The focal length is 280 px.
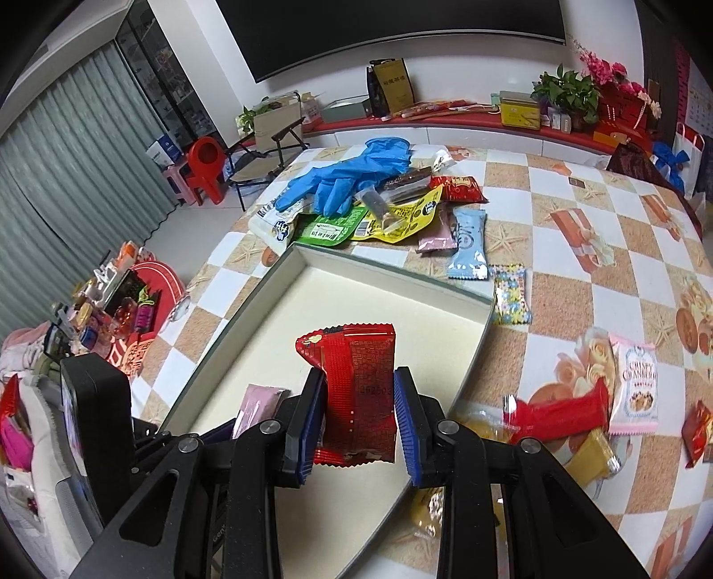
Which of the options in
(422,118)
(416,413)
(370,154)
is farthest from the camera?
(422,118)

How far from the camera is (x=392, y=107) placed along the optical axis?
1092 millimetres

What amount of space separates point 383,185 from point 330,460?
32.8 centimetres

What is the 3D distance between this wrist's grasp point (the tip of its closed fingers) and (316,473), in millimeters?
104

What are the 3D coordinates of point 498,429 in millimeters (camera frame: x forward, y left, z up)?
(145, -88, -79)

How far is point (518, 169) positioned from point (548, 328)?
24.4cm

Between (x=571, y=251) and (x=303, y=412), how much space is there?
27.8 cm

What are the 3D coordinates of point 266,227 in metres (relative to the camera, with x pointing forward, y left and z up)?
(0.342, 0.124, 0.103)

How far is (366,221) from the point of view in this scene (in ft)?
1.008

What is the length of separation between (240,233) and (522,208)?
1.274 ft

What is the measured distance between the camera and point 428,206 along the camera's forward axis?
10.29 inches

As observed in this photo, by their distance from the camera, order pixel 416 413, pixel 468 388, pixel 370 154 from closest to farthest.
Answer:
pixel 416 413, pixel 468 388, pixel 370 154

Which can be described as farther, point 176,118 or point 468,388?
point 176,118

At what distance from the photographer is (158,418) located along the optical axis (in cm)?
24.6

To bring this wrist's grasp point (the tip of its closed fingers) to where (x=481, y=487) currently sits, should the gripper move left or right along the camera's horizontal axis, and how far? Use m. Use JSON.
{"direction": "right", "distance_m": 0.028}

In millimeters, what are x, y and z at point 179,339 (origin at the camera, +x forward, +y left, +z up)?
(301, 235, -45)

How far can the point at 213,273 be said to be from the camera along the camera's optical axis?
348 millimetres

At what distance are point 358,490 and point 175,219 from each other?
2.835m

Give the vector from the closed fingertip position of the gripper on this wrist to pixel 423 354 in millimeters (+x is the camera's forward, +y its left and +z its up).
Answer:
(76, -48, -2)

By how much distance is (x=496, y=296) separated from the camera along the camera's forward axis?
208mm

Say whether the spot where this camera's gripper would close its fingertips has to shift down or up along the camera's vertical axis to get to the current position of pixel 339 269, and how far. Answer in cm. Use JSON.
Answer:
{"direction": "up", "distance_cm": 7.2}

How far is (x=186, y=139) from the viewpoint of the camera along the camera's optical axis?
1880 millimetres

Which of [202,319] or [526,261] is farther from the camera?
[202,319]

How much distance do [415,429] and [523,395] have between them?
5.44 inches

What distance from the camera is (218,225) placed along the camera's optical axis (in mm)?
1676

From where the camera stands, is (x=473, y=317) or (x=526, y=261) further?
(x=526, y=261)

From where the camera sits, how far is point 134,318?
0.543 metres
